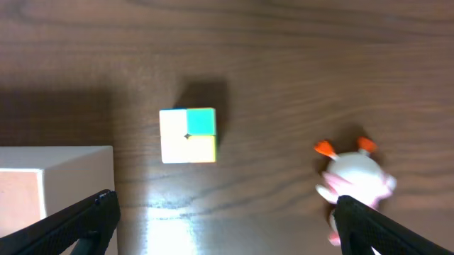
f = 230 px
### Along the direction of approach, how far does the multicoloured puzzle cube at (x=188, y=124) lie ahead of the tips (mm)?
122 millimetres

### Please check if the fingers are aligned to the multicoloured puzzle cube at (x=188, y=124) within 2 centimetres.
No

